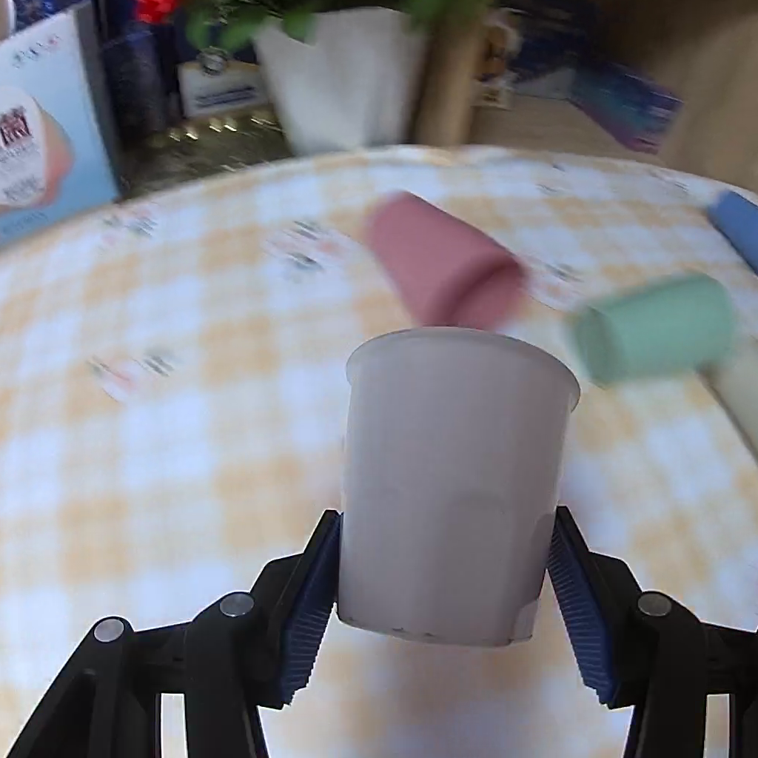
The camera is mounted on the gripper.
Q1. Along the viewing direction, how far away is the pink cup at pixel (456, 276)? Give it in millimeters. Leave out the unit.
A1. 235

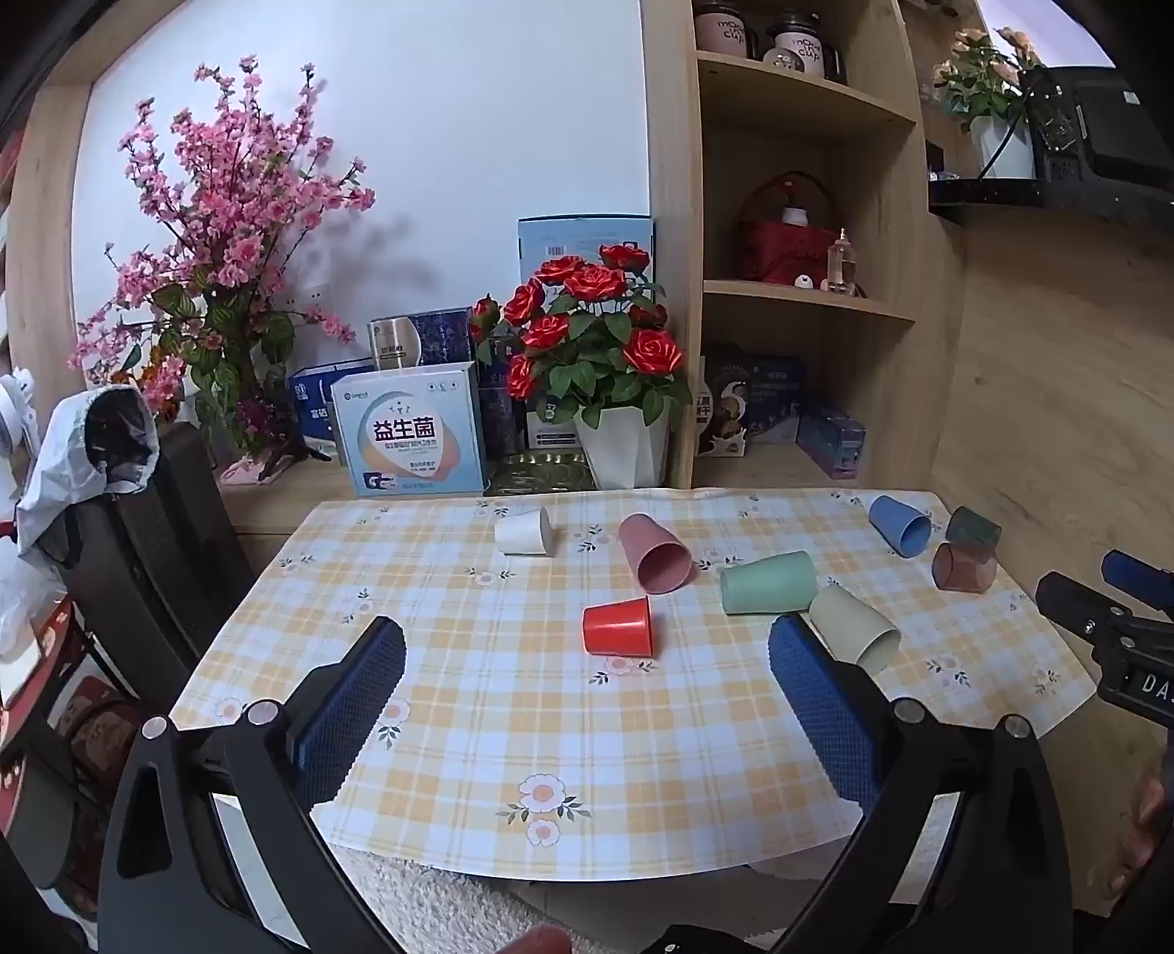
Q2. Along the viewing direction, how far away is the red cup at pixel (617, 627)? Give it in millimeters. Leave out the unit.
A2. 431

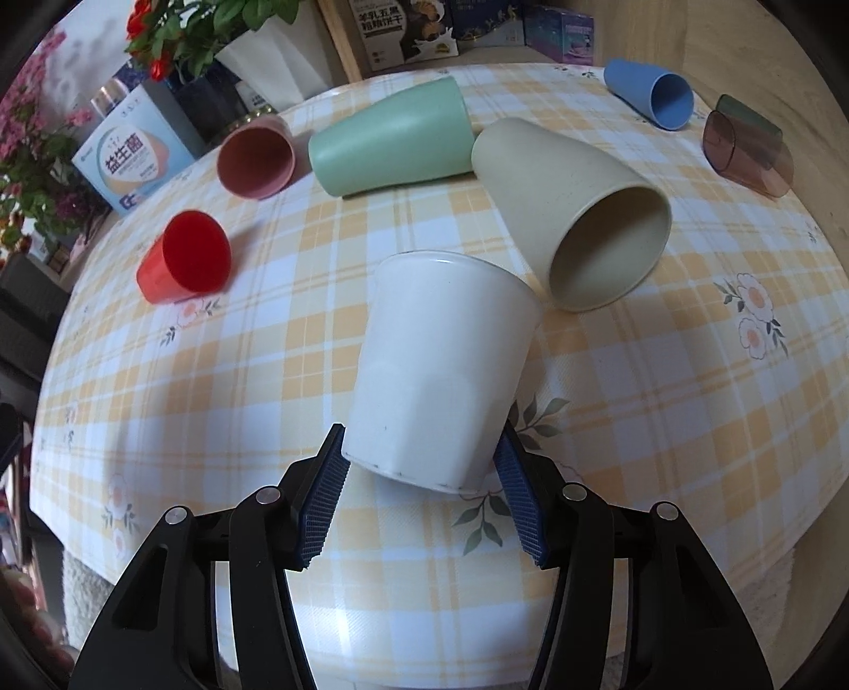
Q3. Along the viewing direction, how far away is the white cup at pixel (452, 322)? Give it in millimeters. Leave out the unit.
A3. 90

